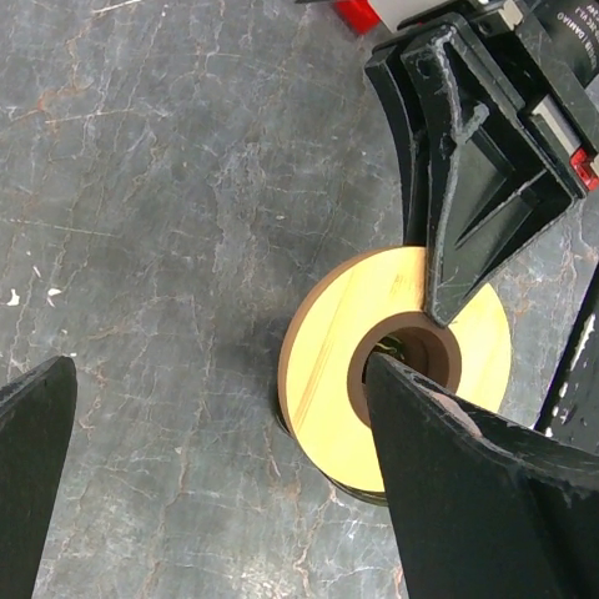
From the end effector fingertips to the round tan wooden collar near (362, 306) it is 4.0 inches.
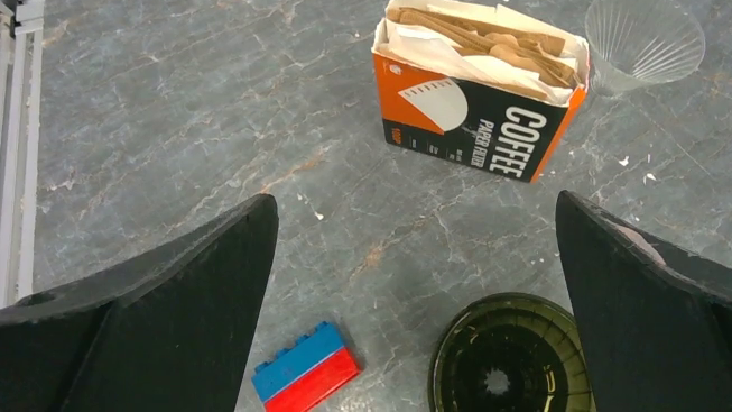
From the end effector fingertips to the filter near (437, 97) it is 7.8 inches.
